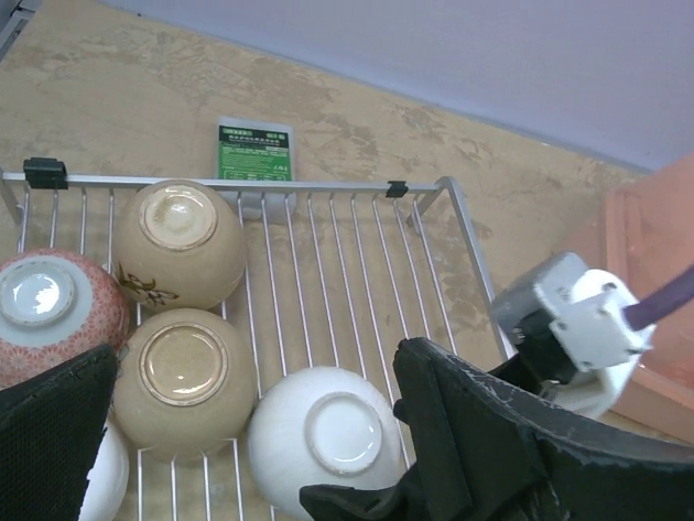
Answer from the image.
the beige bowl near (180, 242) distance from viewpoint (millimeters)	355
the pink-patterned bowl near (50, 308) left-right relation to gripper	left
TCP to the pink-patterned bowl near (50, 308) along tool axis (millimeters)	114
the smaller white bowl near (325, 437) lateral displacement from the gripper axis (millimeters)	32 right
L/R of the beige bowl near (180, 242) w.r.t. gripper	left
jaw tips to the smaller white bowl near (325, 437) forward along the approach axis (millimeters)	47
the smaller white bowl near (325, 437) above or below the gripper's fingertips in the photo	below
